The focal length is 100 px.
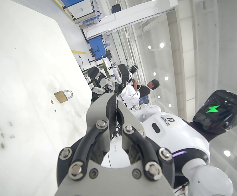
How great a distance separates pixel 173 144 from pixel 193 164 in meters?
0.099

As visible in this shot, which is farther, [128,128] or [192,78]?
[192,78]

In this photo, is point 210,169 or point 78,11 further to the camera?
point 78,11

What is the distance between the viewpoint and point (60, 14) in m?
2.989

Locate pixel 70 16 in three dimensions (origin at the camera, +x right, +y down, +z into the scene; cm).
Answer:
(-194.8, -326.8, 401.5)

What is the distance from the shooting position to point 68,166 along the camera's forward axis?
64 mm

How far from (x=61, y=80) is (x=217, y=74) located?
12.757 feet

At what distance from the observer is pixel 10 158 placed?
164 millimetres

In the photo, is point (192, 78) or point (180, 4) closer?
point (180, 4)

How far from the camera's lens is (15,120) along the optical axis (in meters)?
0.207

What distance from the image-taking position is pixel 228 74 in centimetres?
248.5

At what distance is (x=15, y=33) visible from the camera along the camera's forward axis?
0.932 ft

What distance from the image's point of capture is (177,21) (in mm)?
3126

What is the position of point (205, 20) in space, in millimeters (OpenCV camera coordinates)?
(2357, -2084, 2603)

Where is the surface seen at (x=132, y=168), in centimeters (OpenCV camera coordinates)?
(0.9, 4.4, 6.1)

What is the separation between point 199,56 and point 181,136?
3.897 metres

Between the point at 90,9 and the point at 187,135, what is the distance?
546.9 cm

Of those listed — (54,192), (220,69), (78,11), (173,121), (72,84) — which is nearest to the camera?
(54,192)

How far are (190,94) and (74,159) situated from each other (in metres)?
4.702

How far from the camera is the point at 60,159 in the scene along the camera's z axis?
6.7 centimetres

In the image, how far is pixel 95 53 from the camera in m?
5.364

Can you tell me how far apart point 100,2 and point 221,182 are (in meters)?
6.331

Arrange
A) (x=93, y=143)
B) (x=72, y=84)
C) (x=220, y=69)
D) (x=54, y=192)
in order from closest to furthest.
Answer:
(x=93, y=143) → (x=54, y=192) → (x=72, y=84) → (x=220, y=69)
